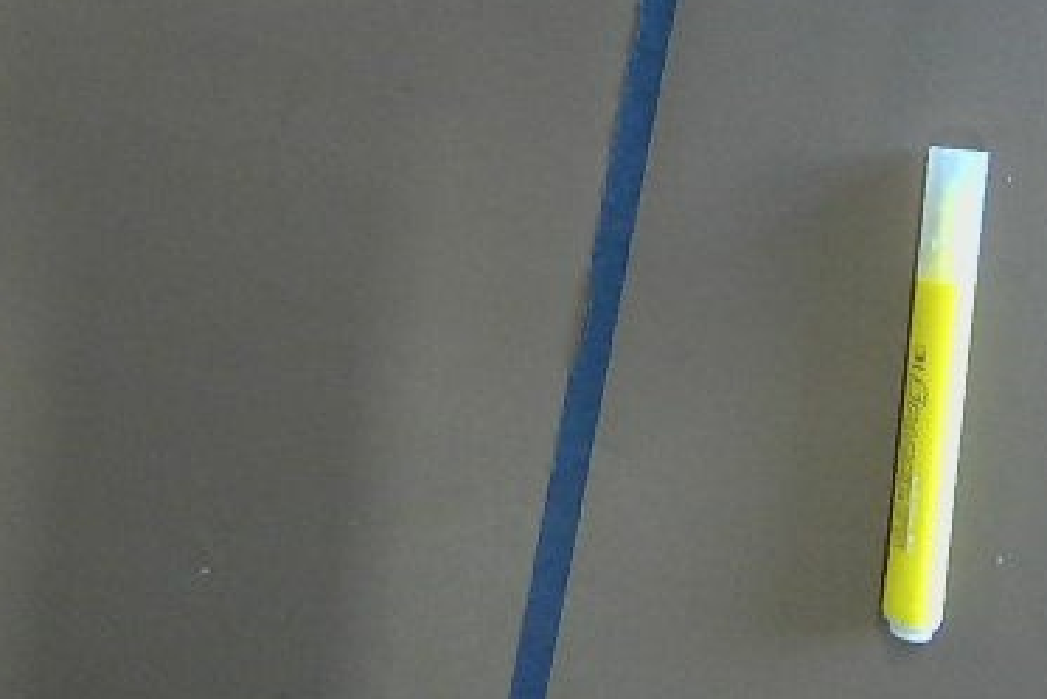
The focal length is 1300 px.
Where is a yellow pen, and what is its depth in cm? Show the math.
Location: (952, 167)
Edges: (908, 641), (958, 149)
Span in pixels = sqrt((958 - 908)**2 + (641 - 149)**2) = 495 px
Physical span ~ 13.4 cm
Depth = focal length * physical span / span in pixels = 1300 * 13.4 / 495 = 35.2 cm
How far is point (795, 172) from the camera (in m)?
0.351
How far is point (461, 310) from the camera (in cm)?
35.2
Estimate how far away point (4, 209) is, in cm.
34.8
